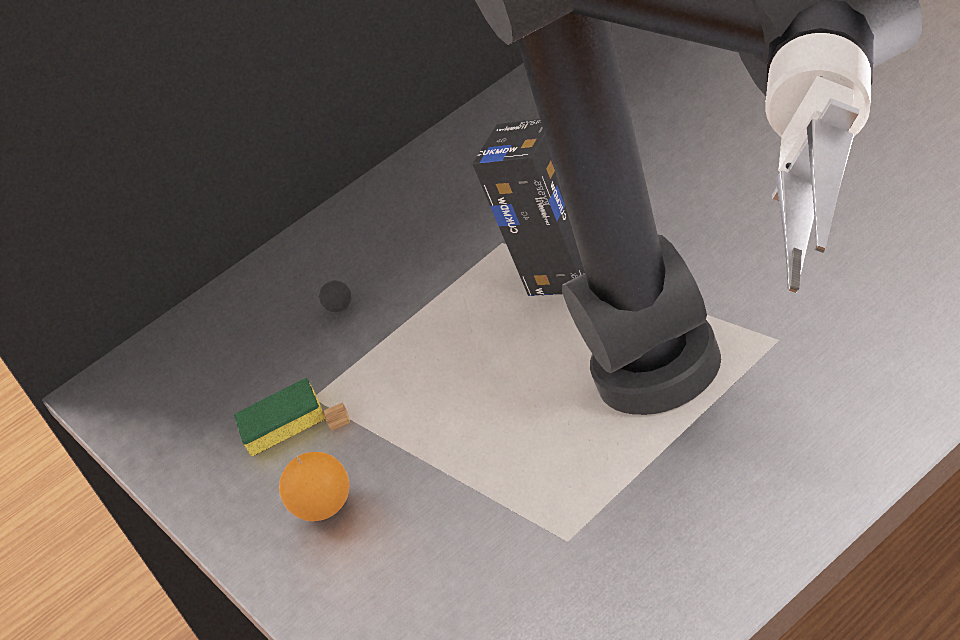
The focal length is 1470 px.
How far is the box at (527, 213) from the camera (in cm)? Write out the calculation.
Physical size ≈ 19.8 cm
Opposite edges: (501, 124), (551, 294)
Apparent size = √((551 − 501)² + (294 − 124)²) = 177 px
Distance from the camera = focal length × physical size / apparent size = 1470 × 19.8 / 177 = 164.4 cm
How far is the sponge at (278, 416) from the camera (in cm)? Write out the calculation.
Physical size ≈ 9.2 cm
Opposite edges: (241, 436), (316, 397)
Apparent size = √((316 − 241)² + (436 − 397)²) = 85 px
Distance from the camera = focal length × physical size / apparent size = 1470 × 9.2 / 85 = 159.1 cm
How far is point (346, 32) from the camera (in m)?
1.958
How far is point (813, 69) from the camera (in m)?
0.994
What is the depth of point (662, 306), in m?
1.378
